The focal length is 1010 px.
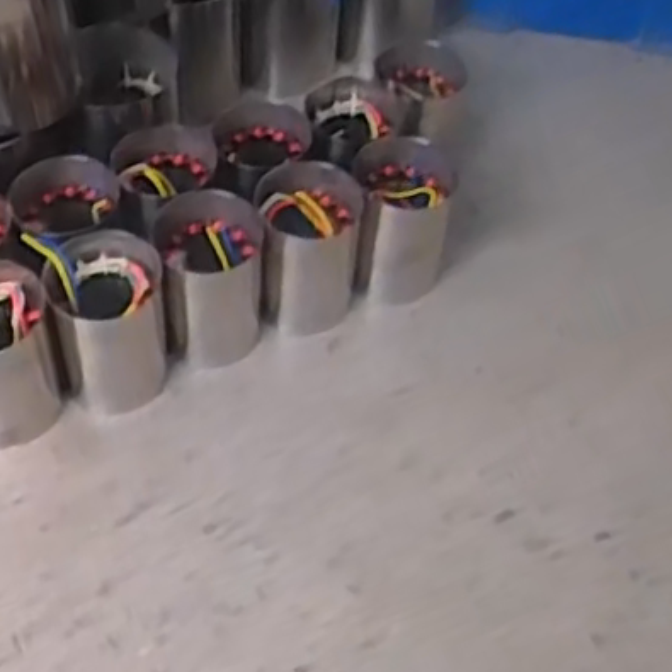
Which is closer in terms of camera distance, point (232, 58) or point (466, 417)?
point (466, 417)

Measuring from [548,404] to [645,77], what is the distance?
1.549 feet

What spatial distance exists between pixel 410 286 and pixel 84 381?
29.5 centimetres

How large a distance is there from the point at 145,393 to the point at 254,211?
17.8 cm

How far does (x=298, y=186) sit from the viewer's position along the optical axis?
87.8cm

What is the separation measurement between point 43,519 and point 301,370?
24.4 centimetres

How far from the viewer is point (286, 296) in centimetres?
89.3

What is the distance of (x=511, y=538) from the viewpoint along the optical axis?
809mm

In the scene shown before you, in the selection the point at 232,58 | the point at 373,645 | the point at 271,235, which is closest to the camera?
the point at 373,645

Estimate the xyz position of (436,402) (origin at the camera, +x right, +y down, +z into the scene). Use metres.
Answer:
(0.084, 0.054, 0.882)

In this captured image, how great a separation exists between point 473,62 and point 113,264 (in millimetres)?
566

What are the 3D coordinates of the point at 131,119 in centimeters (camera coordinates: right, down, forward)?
(-18.1, -19.1, 87.5)

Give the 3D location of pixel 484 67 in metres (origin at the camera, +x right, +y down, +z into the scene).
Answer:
(0.174, -0.316, 1.171)

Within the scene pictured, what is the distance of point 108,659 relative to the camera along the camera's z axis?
0.731 meters

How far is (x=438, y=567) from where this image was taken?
782mm

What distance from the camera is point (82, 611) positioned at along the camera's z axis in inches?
29.46

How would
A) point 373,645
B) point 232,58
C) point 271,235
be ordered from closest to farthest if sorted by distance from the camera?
point 373,645, point 271,235, point 232,58

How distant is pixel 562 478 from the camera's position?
33.58 inches

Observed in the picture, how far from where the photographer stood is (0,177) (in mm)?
830

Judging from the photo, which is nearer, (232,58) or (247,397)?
(247,397)

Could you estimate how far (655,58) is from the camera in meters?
1.150

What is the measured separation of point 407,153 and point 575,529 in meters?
0.336
